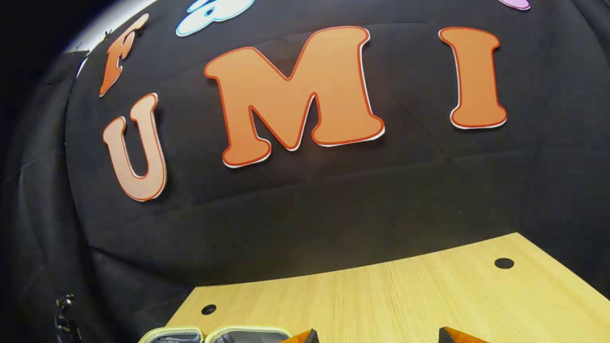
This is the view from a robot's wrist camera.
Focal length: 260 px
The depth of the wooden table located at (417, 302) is 43.5 centimetres.
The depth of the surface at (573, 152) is 41.4 centimetres.
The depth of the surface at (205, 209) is 63.1 centimetres.
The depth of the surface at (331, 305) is 51.8 centimetres.
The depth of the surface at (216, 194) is 61.5 centimetres.
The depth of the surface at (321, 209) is 60.2 centimetres.
